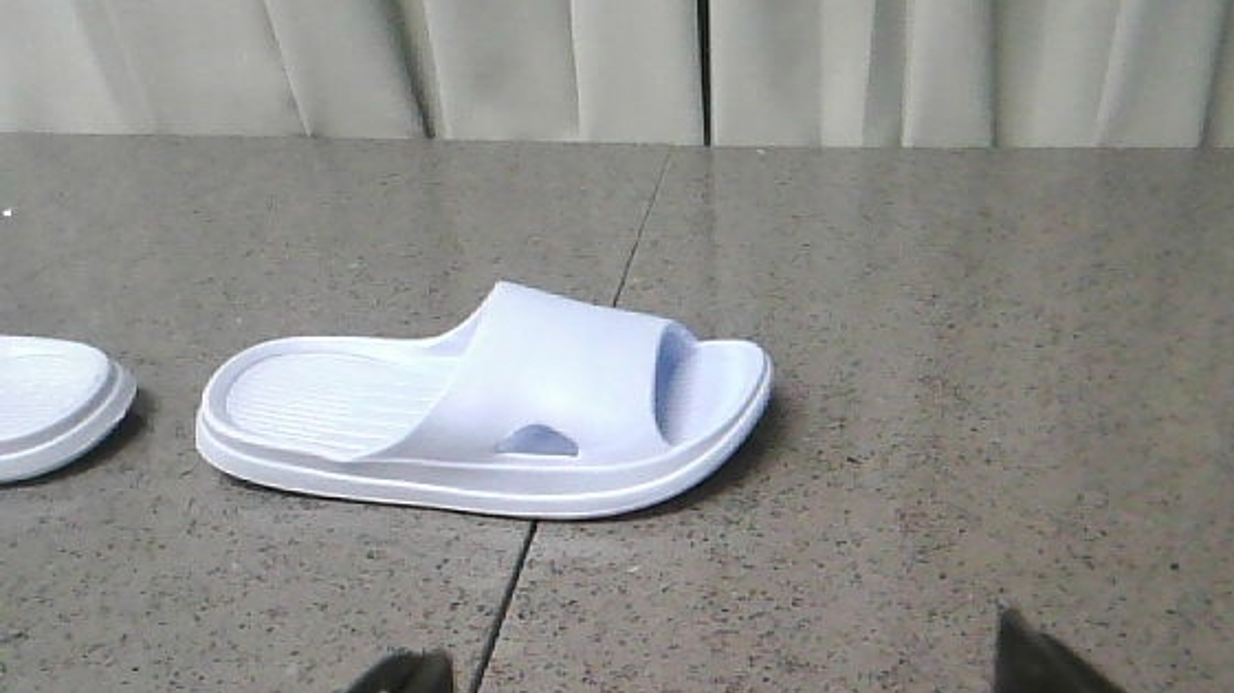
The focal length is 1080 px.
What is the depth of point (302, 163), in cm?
74.2
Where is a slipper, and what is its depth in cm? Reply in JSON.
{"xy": [555, 408], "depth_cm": 41.6}
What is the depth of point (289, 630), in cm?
38.0
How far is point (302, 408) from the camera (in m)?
0.449
